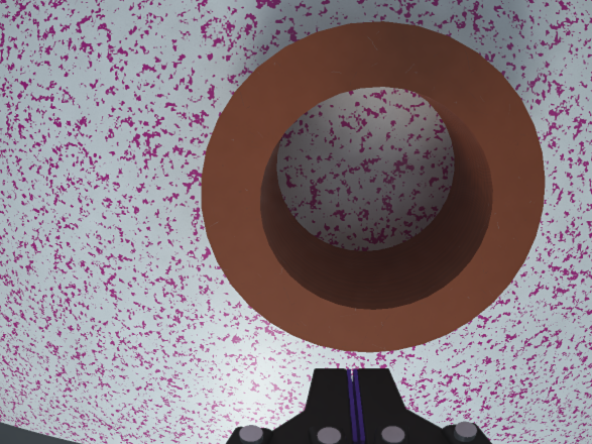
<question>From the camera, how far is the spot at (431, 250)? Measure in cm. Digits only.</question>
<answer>17.1</answer>
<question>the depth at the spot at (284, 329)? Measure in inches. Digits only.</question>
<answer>6.2</answer>
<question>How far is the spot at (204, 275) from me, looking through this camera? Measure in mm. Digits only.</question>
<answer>206</answer>
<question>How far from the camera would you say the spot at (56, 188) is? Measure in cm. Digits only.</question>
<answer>19.5</answer>
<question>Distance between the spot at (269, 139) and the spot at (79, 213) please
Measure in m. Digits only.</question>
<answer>0.122</answer>
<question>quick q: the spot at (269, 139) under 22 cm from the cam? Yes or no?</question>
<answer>yes</answer>
